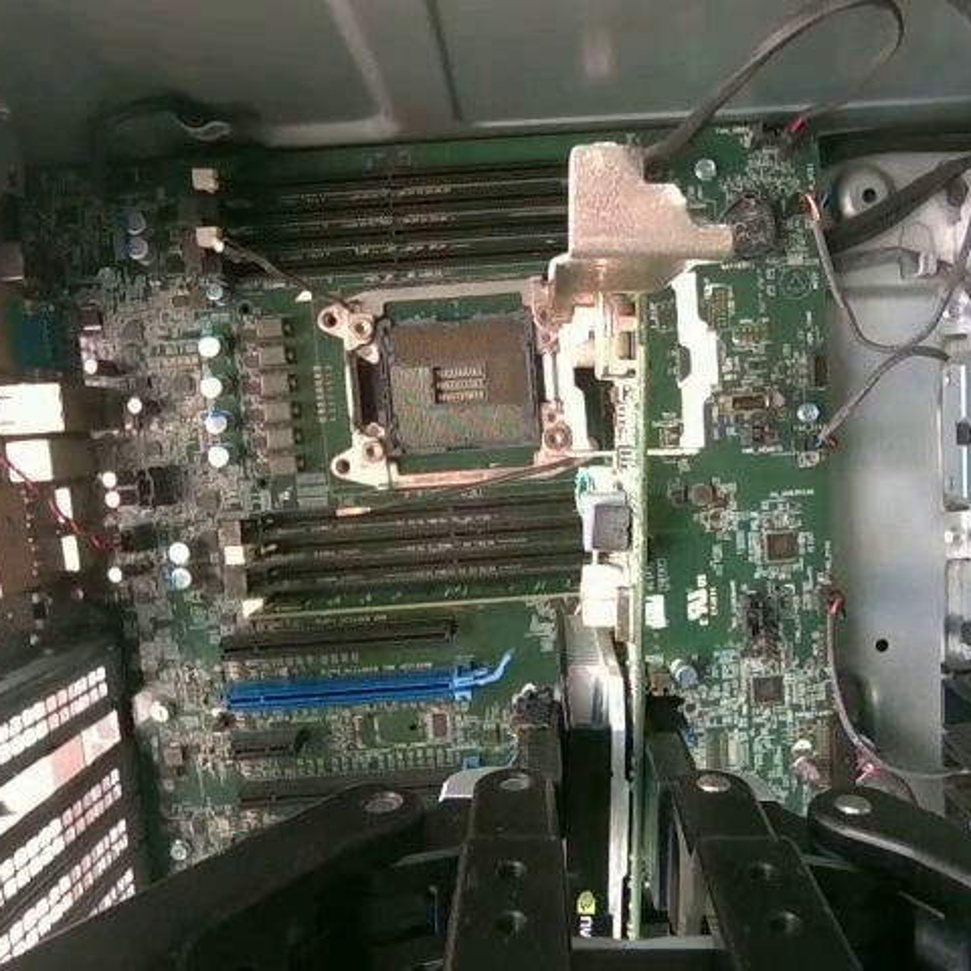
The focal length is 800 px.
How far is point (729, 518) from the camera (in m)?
0.32
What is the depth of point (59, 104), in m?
0.25
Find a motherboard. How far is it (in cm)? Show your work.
Pixel: (383, 490)
Opposite edges: (91, 519), (822, 455)
Apparent size = sqrt((822 - 91)^2 + (519 - 455)^2) = 734 px
True size: about 28.5 cm
Distance = focal length * true size / apparent size = 800 * 28.5 / 734 = 31.1 cm
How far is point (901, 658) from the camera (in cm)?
34.0
